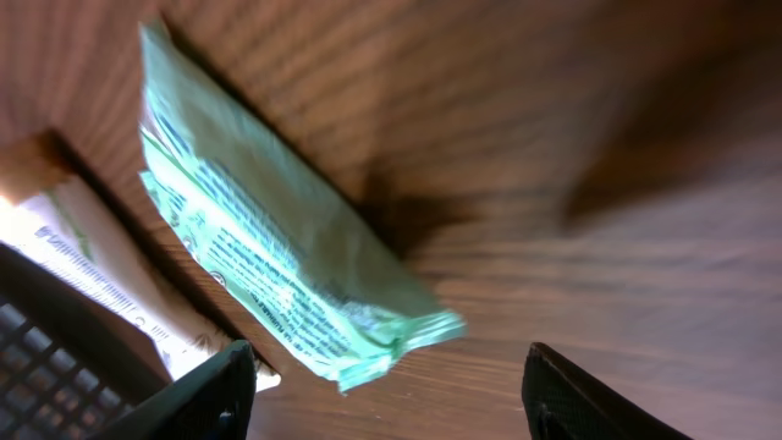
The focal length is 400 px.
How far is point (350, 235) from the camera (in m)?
0.12
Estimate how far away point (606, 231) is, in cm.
9.7
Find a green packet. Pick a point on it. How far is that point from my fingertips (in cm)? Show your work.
Where the fingertips would meet: pixel (386, 364), depth ~ 9.5 cm
Green packet: pixel (266, 226), depth ~ 11.4 cm
Forward = object depth - fingertip depth = 11.4 - 9.5 = 1.9 cm
Right of the fingertips ~ -3.4 cm
Down from the fingertips ~ -3.2 cm
Straight-line distance = sqrt(forward**2 + right**2 + down**2) = sqrt(1.9**2 + (-3.4)**2 + (-3.2)**2) = 5.0 cm
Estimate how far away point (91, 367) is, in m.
0.47
